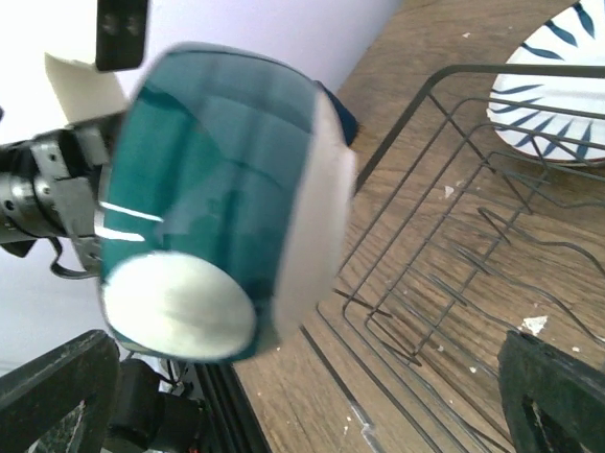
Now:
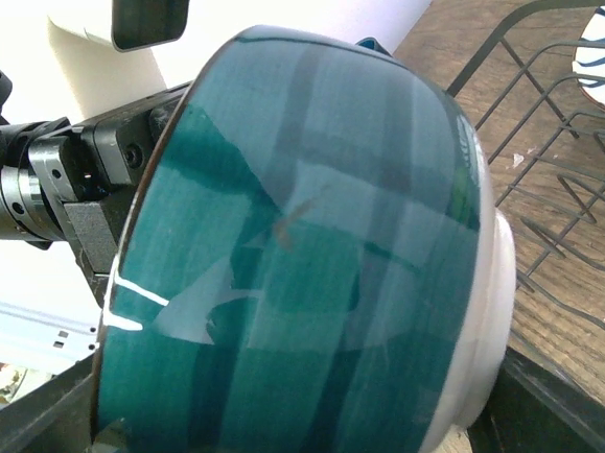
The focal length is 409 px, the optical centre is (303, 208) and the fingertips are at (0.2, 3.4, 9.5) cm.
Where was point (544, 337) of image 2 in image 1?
[478, 344]
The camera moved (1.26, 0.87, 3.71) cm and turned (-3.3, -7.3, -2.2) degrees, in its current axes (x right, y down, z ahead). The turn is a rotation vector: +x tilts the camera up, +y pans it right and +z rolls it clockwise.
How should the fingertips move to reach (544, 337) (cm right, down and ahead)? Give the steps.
In image 1: (478, 344)
Lens distortion: small, but there's too little parallax to triangulate reliably
Depth: about 27.4 cm
Right of the camera: about 16.4 cm
Down from the camera: about 8.8 cm
From the fingertips = (right, down, depth) - fingertips = (16.4, 8.8, 27.4) - (0.2, 3.4, 9.5) = (16.2, 5.4, 17.9) cm
Between the fingers? no
